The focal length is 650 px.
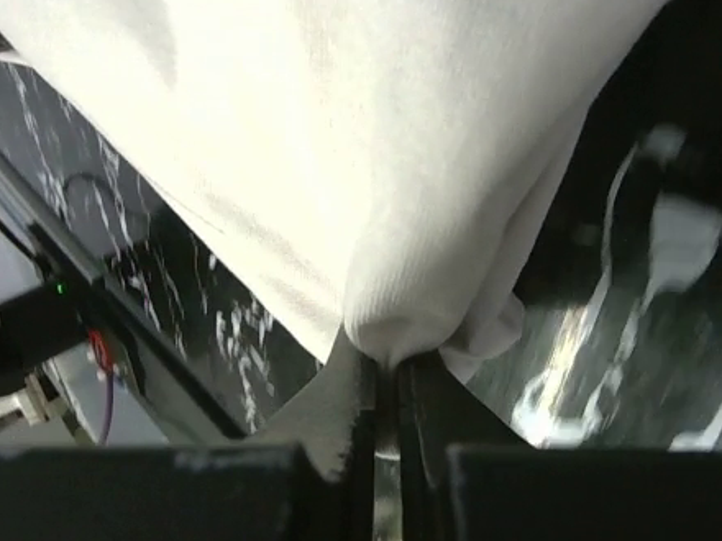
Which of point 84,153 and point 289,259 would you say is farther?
point 84,153

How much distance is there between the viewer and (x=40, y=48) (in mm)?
210

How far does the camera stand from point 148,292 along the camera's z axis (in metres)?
0.424

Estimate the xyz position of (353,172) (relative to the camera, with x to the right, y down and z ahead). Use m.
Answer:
(-0.002, -0.022, 0.144)

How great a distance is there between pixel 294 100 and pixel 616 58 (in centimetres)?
7.7

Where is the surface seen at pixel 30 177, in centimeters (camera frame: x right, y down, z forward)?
(-27.7, -7.8, 54.9)

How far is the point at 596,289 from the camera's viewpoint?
0.141m

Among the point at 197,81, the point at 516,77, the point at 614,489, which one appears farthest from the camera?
the point at 197,81

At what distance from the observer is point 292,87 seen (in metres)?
0.155

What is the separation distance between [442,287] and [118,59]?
133 millimetres

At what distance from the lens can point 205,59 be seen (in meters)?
0.174

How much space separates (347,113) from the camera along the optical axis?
0.467 ft

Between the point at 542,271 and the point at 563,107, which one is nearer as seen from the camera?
the point at 563,107

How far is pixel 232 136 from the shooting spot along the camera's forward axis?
0.178m

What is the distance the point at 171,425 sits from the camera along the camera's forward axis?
0.527m

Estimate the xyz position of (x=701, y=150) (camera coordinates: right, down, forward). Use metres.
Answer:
(0.060, -0.021, 0.109)

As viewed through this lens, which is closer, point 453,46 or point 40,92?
point 453,46

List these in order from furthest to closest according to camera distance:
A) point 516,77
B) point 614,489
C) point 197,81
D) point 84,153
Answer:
point 84,153 → point 197,81 → point 516,77 → point 614,489

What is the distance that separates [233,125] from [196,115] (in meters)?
0.016

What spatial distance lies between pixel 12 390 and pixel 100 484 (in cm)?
57.7

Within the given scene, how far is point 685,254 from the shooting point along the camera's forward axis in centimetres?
12.0

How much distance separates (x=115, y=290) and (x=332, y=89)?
39.8 centimetres

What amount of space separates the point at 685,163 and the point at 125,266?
0.395 metres
